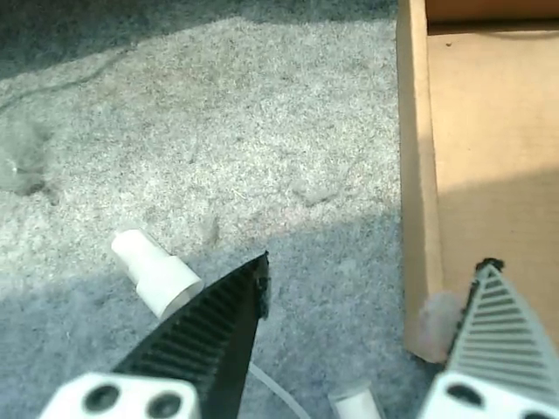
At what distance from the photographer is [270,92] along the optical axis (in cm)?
19.2

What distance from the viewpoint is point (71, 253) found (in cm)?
18.4

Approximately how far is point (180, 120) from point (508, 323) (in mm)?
160

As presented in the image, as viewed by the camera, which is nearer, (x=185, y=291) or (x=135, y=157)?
(x=185, y=291)

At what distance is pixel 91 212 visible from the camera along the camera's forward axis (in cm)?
18.8

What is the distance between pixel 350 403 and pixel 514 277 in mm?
82

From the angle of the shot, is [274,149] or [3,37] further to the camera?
[3,37]

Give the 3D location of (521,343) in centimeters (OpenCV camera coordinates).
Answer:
(5.3, 3.0, 8.7)

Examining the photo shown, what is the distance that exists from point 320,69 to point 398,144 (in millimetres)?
53

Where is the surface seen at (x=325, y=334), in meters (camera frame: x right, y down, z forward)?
(0.019, 0.052, 0.163)

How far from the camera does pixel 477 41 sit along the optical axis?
0.18m

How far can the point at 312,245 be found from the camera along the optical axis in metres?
0.17

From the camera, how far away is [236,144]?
0.19m

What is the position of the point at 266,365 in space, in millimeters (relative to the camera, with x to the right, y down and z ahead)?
(-5, 65, 163)

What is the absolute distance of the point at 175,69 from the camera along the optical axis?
20.1cm

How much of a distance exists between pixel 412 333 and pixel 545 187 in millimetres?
85

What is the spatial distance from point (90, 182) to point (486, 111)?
0.19 meters

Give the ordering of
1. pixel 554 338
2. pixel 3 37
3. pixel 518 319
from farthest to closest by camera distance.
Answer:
pixel 3 37
pixel 554 338
pixel 518 319

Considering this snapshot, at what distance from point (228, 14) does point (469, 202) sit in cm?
14.9

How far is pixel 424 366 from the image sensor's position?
0.16 m

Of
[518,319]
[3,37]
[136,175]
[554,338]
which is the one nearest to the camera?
[518,319]

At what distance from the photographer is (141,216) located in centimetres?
18.4

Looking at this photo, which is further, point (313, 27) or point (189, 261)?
point (313, 27)
